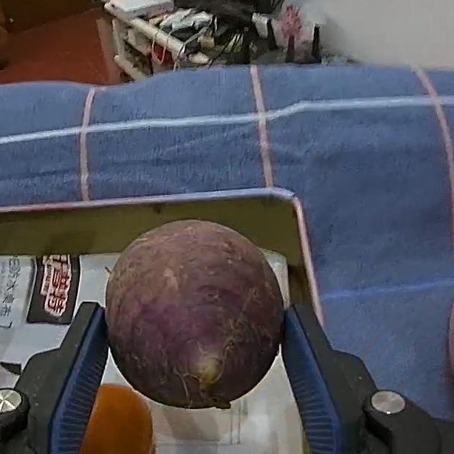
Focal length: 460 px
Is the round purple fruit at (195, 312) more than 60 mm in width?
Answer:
no
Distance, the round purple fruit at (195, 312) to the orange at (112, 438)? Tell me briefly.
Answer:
Approximately 56 mm.
